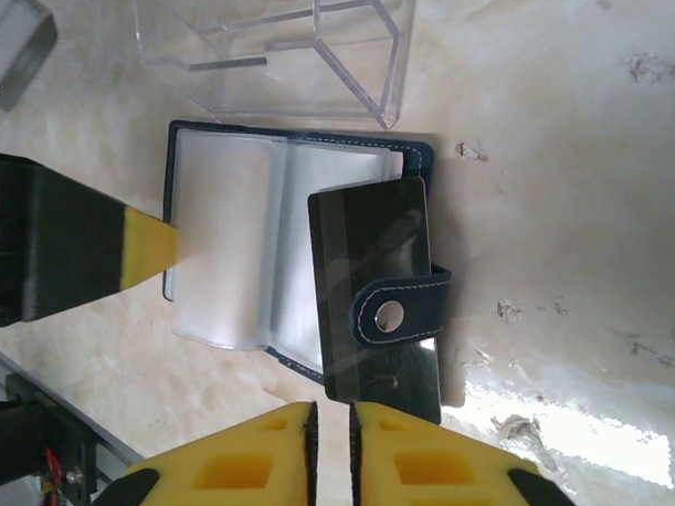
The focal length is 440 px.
The camera is separated from the surface at x=347, y=85 by 0.175 metres.
From the lens, the black credit card at x=376, y=242 is about 0.158 metres away.
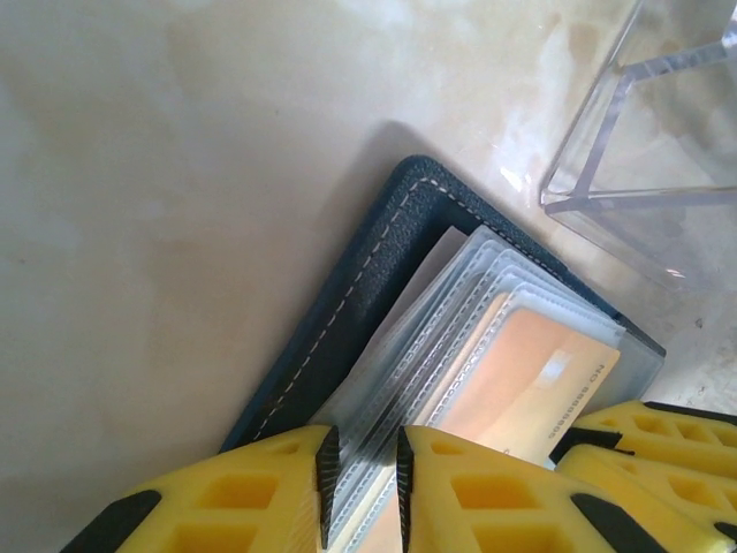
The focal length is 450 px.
The camera is separated from the orange credit card at x=541, y=380 by 0.111 metres.
From the lens, the surface at x=663, y=292 is about 0.167 metres away.
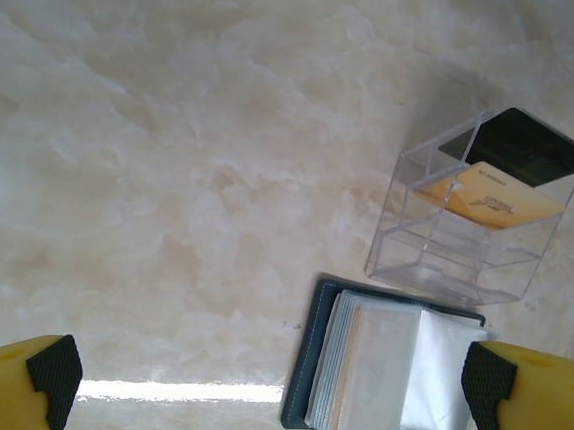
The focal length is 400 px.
The camera is separated from the orange card at x=500, y=204 by 0.275 metres.
From the lens, the surface at x=228, y=259 is about 0.246 metres away.
